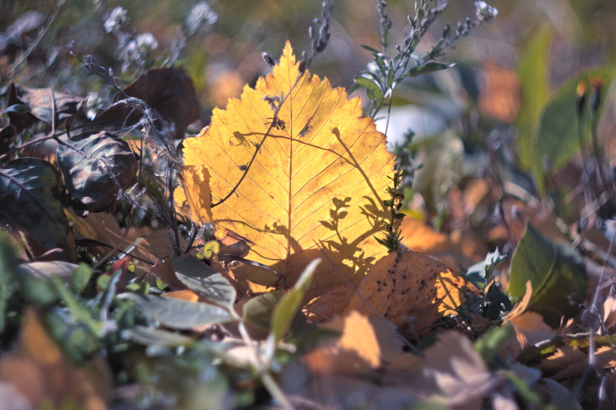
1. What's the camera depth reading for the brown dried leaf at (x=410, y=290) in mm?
Roughly 200 millimetres.
